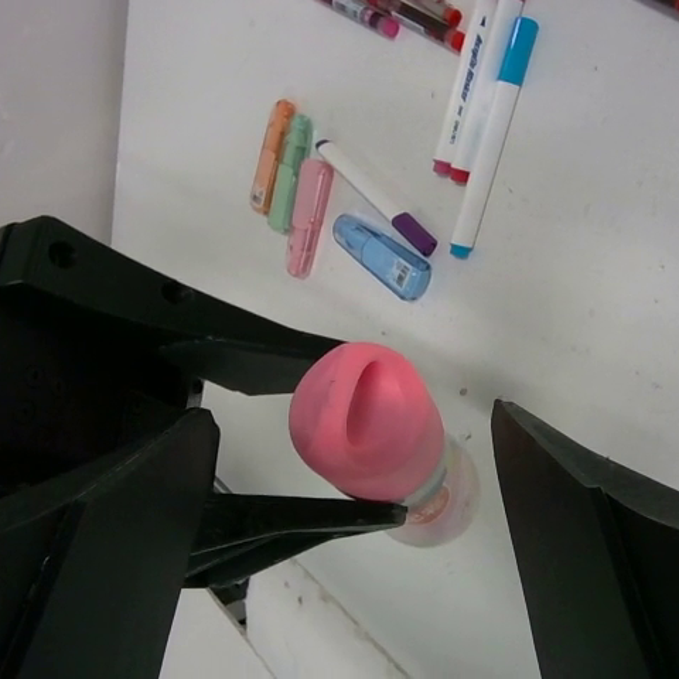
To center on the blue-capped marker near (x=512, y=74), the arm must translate right.
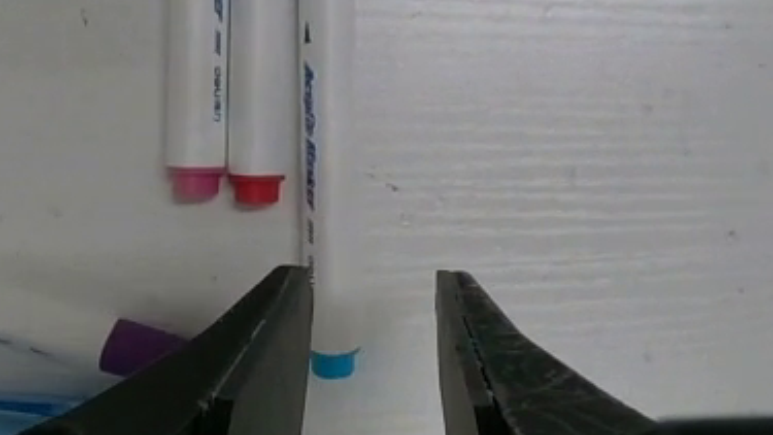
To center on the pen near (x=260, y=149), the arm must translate left.
